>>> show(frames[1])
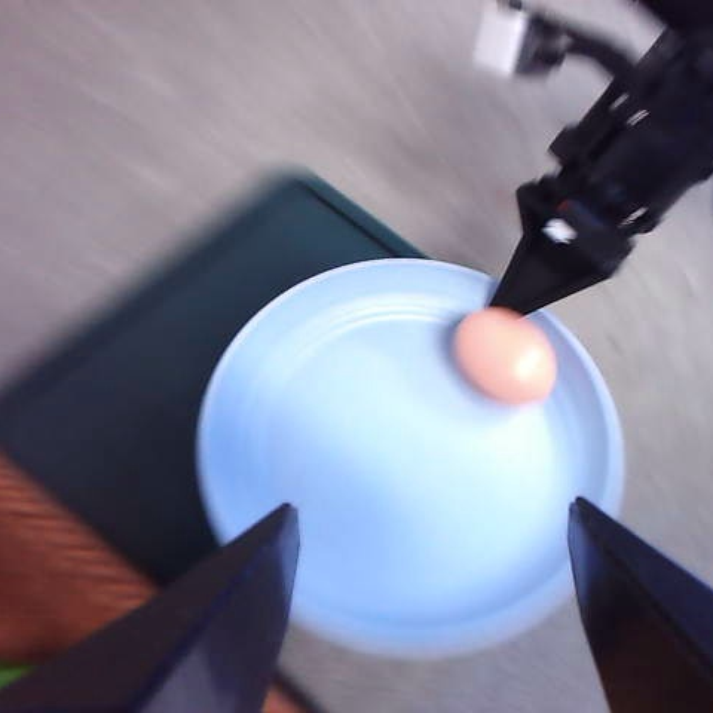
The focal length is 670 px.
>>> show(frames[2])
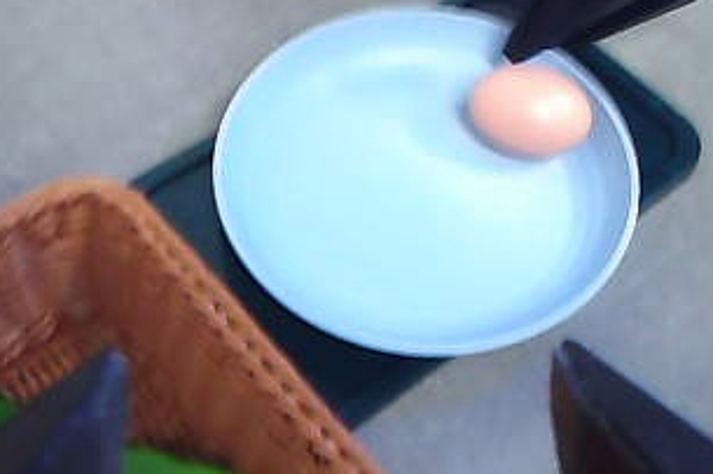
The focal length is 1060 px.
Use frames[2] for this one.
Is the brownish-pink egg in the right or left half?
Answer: right
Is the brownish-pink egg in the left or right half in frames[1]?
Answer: right
